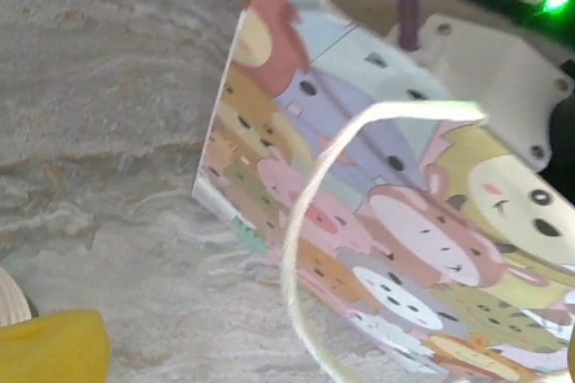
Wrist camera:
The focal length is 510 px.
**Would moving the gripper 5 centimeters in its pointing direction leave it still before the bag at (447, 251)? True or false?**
True.

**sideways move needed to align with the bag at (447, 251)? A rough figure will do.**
4 centimeters to the right.

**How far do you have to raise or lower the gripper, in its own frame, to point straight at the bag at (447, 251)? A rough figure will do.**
4 centimeters down.

